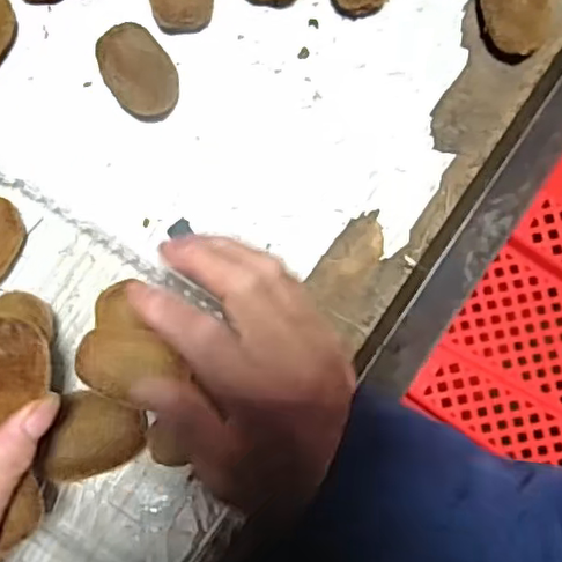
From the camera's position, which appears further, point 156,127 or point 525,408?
point 525,408

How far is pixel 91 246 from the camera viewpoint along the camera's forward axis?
467 millimetres

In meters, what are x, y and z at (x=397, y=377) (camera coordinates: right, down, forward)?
(0.069, 0.058, 0.477)

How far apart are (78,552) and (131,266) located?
0.643 feet

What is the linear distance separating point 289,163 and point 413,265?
0.11 metres

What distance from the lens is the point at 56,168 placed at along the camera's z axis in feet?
1.49

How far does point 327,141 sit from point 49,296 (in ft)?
0.71

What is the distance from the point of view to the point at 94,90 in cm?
45.3

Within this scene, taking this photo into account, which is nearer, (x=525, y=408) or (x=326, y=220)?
(x=326, y=220)

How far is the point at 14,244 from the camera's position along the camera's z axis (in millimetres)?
432

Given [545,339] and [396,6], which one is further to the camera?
[545,339]

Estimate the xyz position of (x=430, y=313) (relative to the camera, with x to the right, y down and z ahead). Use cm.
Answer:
(9.1, 1.8, 47.8)

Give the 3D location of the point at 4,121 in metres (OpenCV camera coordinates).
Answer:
(-0.185, -0.106, 0.445)

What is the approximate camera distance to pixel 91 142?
1.499 feet

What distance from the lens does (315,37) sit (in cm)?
47.8

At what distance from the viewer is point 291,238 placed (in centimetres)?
49.3

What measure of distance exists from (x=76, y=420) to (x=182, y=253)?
149mm

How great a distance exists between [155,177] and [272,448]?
0.688 ft

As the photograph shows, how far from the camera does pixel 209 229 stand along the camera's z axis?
0.48 m

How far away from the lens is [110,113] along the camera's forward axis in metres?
0.46

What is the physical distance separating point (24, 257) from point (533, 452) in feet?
1.75
